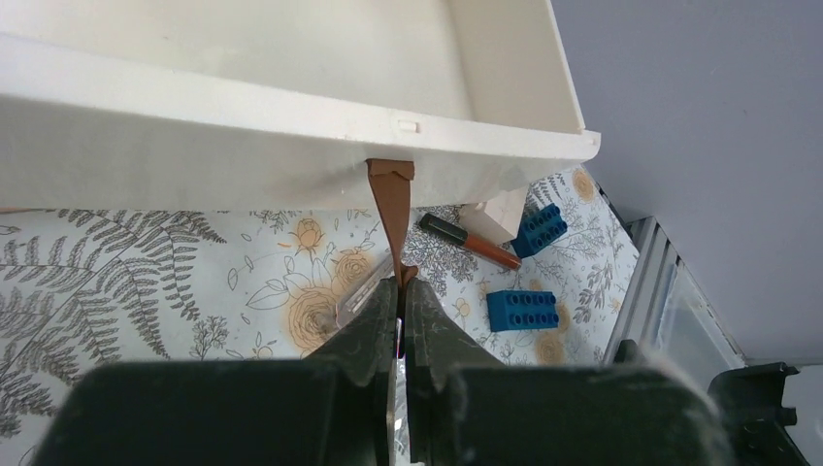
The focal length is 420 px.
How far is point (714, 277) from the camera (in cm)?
58.4
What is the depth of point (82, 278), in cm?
19.7
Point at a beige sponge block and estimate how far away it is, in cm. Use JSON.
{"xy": [493, 216], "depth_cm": 33.3}
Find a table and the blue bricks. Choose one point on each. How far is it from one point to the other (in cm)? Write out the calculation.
Table: pixel (147, 273), depth ≈ 21.2 cm
Blue bricks: pixel (520, 311), depth ≈ 34.0 cm
Offset across the image ≈ 22.8 cm
Depth offset = 34.0 - 21.2 = 12.8 cm
Straight-line distance = √(offset across the image² + depth offset²) = √(22.8² + 12.8²) = 26.1 cm
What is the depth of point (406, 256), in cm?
31.2
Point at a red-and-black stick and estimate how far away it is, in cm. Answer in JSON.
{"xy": [469, 242], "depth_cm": 34.1}
